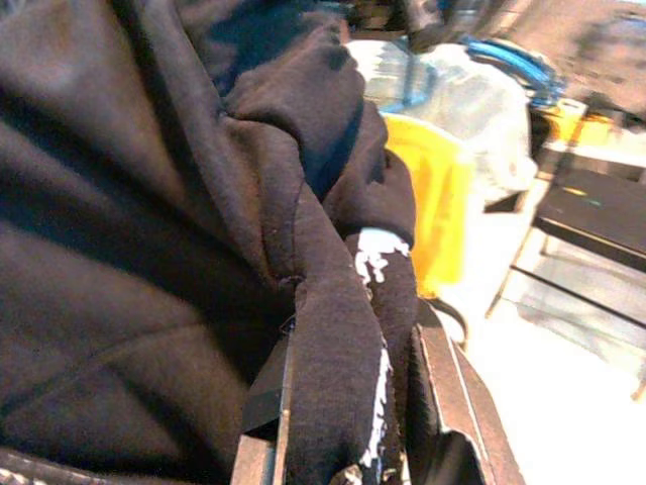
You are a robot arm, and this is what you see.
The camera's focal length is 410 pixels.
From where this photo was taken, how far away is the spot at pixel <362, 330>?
2.7 in.
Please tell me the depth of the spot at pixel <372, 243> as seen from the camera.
3.7 in.
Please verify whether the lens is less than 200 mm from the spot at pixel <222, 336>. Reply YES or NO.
YES.
